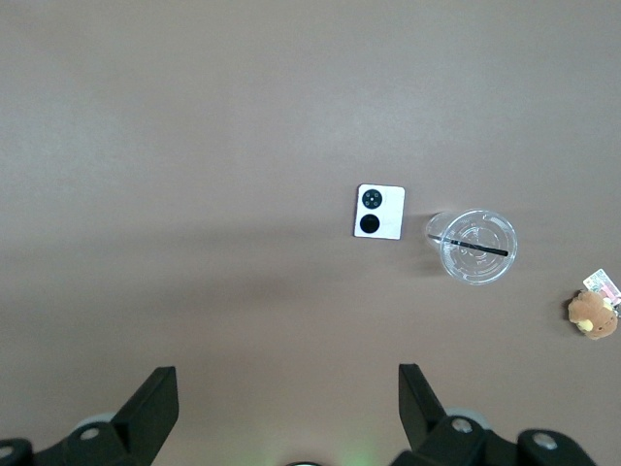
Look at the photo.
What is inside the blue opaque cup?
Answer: The cup is actually clear and colourless, and it has a thin black stick-like item in it.
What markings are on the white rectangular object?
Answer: It has two black circles, one above the other.
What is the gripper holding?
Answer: Nothing
Are the camera and the surface at (426, 348) less than 50 inches apart? Yes or no?
Answer: Yes.
Compare the depth of the surface at (539, 379) and the black straw seen at (475, 247). Which is farther? Tell me briefly.
Answer: the surface at (539, 379)
In three-dimensional space, how far apart are the surface at (38, 100) and the black straw seen at (475, 247)? Give it in inches. Tell me briefly.
Answer: About 27.6 inches, straight-line.
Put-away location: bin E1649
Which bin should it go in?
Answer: It should go in bin E1649.
